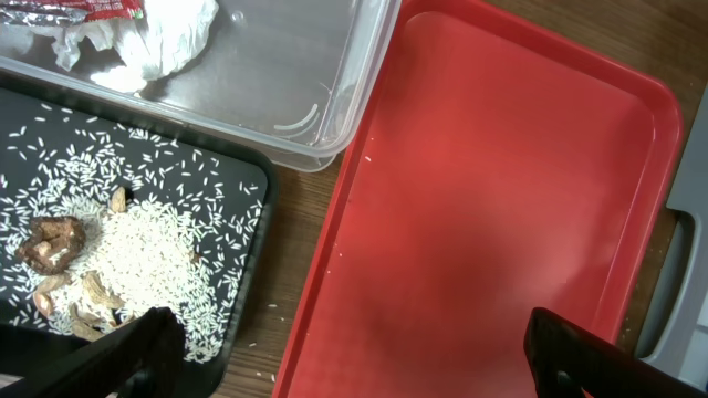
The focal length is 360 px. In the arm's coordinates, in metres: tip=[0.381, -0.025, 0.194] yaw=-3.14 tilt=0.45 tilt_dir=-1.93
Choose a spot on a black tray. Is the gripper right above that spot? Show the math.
Black tray: pixel (30, 347)
Going straight down, the gripper lands at: (312, 230)
Offset right in the image ≈ -0.202 m
Offset up in the image ≈ -0.082 m
Image right, in the arm's axes = (cos(yaw), sin(yaw)) = (cos(-3.14), sin(-3.14)) = (-1.000, -0.002)
Image up, in the arm's axes = (-sin(yaw), cos(yaw)) = (0.002, -1.000)
Move = offset right × image right + offset up × image up = -0.202 × (-1.000, -0.002) + (-0.082) × (0.002, -1.000) = (0.202, 0.082) m
Target = tip + move = (0.381, -0.025) + (0.202, 0.082) = (0.583, 0.057) m
Distance to move = √(0.202² + 0.082²) = 0.218 m
Lined up (within 0.02 m)? 0.218 ≥ 0.02, so no
